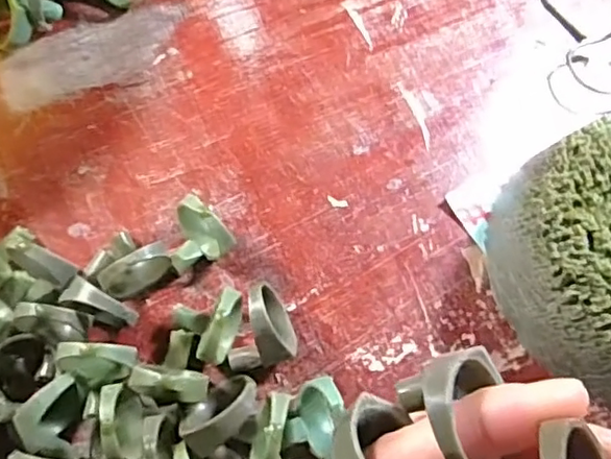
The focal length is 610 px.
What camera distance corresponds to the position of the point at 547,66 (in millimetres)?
282

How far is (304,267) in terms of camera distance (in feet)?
0.807

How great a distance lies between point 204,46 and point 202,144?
5.1 centimetres

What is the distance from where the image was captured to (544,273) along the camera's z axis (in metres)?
0.214

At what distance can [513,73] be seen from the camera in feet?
0.920

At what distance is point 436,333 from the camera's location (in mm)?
241

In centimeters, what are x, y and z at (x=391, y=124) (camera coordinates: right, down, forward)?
(3.8, -4.8, 26.9)

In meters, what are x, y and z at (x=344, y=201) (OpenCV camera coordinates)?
(0.016, -0.012, 0.256)

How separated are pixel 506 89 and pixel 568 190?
0.079m

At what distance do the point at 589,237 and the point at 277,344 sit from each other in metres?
0.113

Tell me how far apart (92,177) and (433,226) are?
144 millimetres

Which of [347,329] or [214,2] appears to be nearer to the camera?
[347,329]

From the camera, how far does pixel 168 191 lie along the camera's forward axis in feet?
0.830

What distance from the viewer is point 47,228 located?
9.61 inches

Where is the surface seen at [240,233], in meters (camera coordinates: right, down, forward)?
(-0.027, 0.001, 0.249)

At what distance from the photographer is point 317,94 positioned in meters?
0.272

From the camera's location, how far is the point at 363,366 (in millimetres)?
235

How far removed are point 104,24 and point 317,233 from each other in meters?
0.143

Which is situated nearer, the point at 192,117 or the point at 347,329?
the point at 347,329

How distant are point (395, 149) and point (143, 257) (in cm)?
11.7

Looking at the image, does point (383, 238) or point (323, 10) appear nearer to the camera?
point (383, 238)
